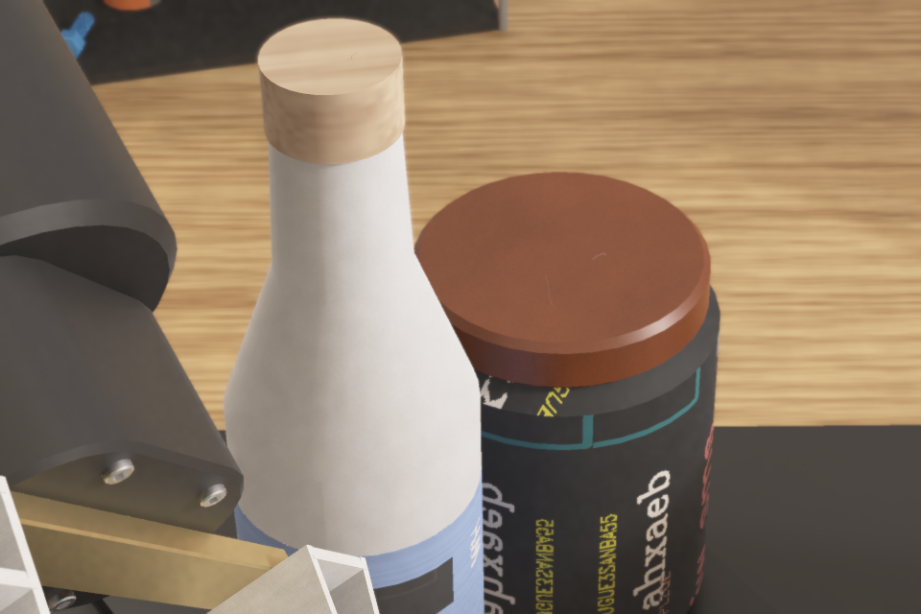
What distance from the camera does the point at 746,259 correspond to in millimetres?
1945

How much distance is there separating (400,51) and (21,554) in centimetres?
19.0

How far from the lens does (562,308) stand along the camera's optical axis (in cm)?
57.5

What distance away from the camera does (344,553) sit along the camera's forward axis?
51.1cm

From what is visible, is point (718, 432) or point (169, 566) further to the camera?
point (718, 432)

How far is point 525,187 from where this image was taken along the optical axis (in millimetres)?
618

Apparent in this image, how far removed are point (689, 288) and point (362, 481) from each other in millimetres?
125

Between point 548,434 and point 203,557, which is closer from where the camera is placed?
point 203,557

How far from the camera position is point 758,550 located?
674 millimetres

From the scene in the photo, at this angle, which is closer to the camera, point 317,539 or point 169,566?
point 169,566

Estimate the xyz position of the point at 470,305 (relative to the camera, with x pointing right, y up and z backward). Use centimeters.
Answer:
(0.3, 0.0, -57.7)

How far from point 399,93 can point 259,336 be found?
0.070 metres

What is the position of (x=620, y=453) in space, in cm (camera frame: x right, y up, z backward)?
(4.2, -3.8, -58.3)

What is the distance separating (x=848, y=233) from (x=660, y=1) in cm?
42.9

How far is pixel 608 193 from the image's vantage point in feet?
2.018

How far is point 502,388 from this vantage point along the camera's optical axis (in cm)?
57.6

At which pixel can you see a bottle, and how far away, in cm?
(353, 341), 48.7 cm

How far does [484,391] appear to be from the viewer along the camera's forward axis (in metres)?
0.577
